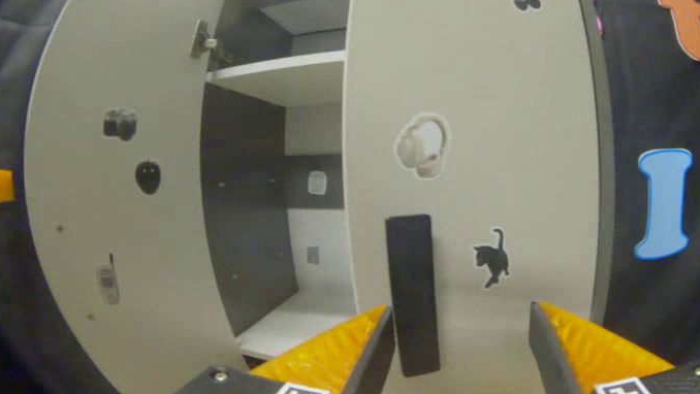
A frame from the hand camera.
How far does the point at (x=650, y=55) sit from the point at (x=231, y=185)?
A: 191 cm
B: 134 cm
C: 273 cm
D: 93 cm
D
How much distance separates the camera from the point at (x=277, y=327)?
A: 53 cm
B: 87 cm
A
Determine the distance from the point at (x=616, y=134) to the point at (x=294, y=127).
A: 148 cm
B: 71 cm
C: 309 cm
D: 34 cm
B
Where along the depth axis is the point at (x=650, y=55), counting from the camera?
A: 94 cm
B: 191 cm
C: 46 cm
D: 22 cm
C
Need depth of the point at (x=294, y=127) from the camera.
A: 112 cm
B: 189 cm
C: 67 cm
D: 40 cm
C
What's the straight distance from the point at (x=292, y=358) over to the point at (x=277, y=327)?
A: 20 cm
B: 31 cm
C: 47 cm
C
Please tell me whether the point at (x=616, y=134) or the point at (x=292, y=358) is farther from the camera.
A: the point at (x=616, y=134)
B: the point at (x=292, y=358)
A
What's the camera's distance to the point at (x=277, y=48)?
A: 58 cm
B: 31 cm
A
